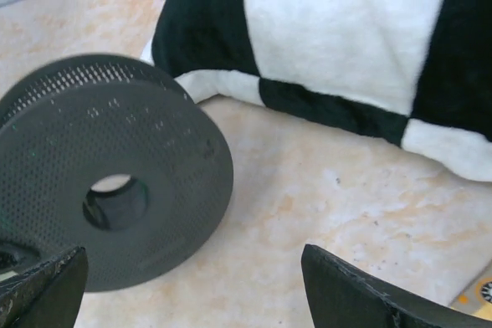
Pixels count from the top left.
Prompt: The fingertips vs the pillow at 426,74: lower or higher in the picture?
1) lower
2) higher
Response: 1)

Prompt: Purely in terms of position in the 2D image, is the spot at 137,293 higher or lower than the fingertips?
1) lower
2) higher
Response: 1)

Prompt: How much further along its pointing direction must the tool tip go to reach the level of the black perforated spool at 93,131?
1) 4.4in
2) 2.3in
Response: 1)

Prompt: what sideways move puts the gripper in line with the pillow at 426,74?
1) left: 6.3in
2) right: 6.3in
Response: 2)

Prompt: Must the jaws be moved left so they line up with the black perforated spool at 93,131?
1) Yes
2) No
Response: 1)

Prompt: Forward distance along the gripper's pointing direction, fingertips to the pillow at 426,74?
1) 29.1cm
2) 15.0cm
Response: 2)

